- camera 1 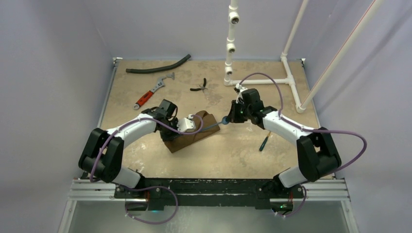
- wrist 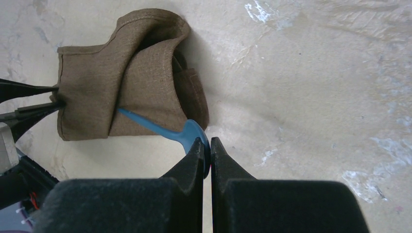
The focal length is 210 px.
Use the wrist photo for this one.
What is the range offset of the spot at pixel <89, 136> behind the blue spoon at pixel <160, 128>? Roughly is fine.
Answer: 8 cm
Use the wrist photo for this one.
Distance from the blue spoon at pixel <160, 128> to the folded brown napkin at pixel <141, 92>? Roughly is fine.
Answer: 4 cm
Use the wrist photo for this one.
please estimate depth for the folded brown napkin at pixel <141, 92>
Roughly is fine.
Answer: 22 cm
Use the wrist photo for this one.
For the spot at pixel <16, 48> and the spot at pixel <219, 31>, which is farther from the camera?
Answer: the spot at pixel <16, 48>
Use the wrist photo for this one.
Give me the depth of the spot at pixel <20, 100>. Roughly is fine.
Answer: 40 cm
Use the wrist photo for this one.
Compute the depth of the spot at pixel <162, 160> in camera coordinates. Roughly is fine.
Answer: 27 cm
